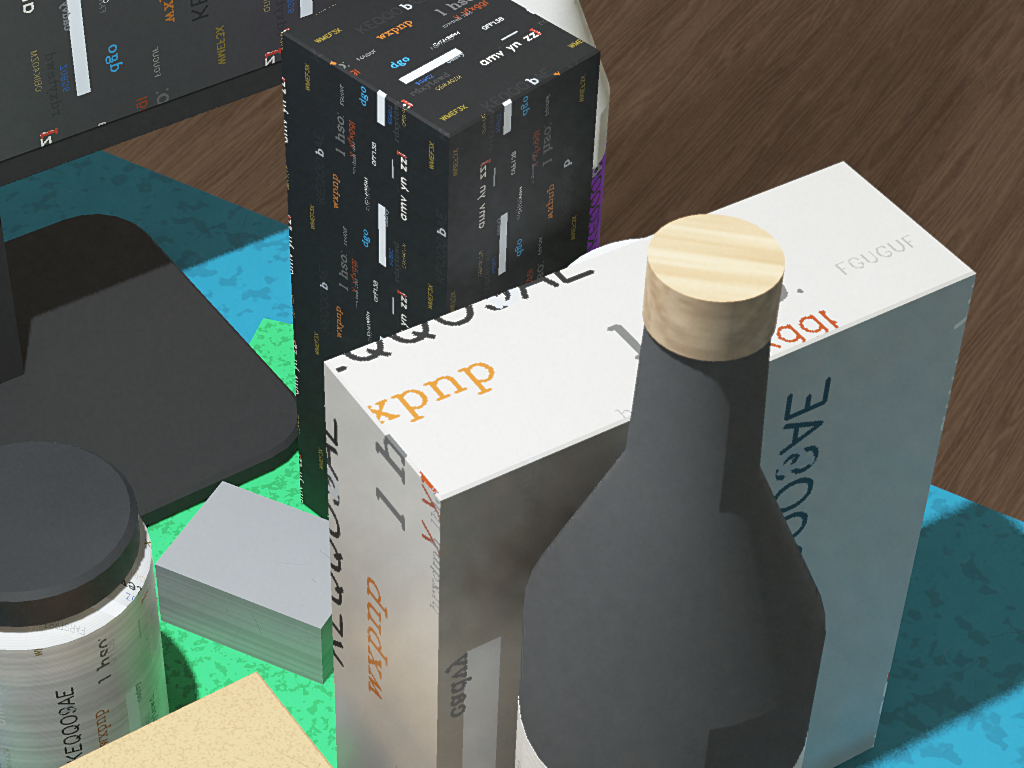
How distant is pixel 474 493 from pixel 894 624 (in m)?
0.216

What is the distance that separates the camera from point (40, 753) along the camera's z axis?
716mm

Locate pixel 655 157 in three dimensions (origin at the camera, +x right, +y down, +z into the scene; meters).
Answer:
(0.154, -0.242, 2.472)

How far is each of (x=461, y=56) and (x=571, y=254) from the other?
87 millimetres

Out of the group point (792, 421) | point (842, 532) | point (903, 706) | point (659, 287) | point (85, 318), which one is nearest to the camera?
point (659, 287)

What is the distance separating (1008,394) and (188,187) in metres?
1.361

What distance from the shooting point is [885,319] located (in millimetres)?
632

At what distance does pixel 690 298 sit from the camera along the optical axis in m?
0.492

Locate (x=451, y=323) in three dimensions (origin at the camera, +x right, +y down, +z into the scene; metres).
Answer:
(-0.016, -0.016, 0.620)

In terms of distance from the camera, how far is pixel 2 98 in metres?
0.800

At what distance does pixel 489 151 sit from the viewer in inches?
27.64

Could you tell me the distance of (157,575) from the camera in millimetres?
802

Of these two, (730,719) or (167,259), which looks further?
(167,259)

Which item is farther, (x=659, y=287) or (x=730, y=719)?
(x=730, y=719)

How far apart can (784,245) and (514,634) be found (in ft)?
0.437

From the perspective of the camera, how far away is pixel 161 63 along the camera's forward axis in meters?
0.833

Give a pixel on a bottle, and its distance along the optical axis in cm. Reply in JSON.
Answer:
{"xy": [680, 546], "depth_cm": 53.6}

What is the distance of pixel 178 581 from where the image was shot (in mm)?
798
